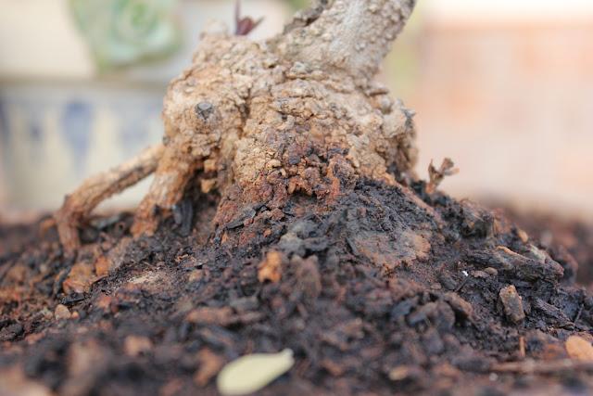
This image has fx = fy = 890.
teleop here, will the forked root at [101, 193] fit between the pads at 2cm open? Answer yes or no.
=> Yes
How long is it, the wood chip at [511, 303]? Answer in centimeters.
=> Around 1.0cm
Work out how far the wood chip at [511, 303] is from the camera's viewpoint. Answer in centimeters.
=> Around 24.7cm
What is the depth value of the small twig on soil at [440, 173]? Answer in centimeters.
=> Around 28.7cm
